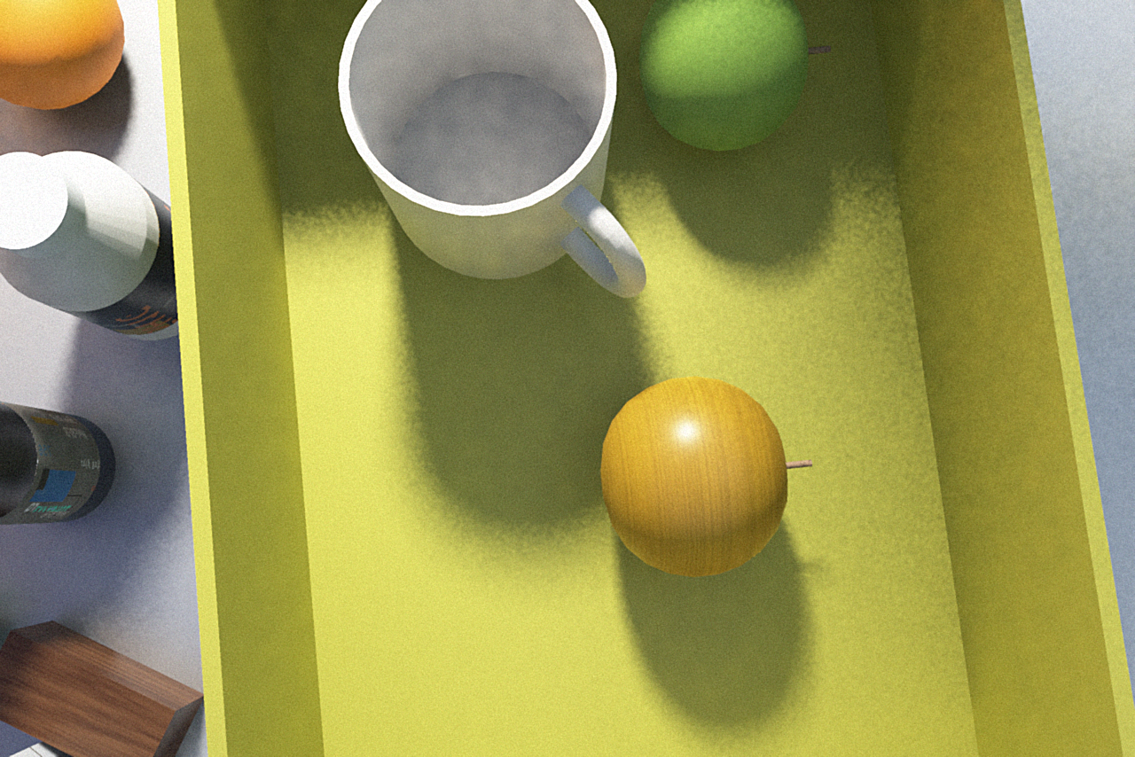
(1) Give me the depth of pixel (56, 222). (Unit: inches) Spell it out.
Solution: Thirteen inches
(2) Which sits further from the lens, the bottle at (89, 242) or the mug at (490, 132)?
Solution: The mug
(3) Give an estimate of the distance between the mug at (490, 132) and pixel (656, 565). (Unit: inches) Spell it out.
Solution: Seven inches
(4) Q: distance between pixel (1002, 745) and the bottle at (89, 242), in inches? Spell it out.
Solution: Fourteen inches
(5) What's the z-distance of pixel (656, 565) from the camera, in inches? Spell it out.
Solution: Fifteen inches
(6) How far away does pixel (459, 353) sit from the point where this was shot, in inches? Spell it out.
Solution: Seventeen inches
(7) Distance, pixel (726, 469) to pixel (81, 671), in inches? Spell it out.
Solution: Nine inches
